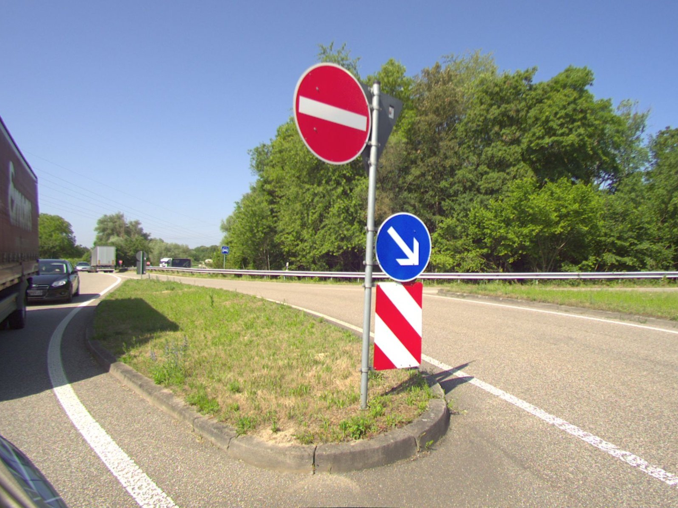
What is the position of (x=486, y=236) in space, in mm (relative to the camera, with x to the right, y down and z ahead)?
(10542, -1208, 29854)

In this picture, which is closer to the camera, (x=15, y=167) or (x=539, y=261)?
(x=15, y=167)

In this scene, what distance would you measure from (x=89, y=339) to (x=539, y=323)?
8.64 m

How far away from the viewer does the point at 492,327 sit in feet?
27.6

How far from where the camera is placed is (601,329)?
8120 millimetres

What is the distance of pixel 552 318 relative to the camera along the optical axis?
9.74 m

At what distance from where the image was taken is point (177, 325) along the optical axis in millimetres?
8348

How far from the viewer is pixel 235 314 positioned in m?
9.78

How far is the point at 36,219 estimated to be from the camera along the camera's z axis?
11171 mm

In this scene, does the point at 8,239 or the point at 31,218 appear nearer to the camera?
the point at 8,239

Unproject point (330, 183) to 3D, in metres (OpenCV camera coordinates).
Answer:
(-0.69, -6.17, 37.90)

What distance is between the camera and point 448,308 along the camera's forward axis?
1176 centimetres

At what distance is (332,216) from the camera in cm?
3137

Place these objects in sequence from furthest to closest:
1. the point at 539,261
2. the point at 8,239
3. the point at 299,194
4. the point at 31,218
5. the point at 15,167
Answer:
the point at 299,194 > the point at 539,261 > the point at 31,218 > the point at 15,167 > the point at 8,239

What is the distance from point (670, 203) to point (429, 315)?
27.5 m

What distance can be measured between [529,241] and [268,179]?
23.6m

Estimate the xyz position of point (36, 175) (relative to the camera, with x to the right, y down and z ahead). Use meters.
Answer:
(-7.63, -1.94, 10.93)

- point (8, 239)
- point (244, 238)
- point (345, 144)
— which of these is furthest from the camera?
point (244, 238)

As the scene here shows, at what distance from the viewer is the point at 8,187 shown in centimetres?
698

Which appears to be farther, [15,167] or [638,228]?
[638,228]

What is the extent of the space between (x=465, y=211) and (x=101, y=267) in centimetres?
5537

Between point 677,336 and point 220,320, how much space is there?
8.74 meters

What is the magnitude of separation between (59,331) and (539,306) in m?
11.7
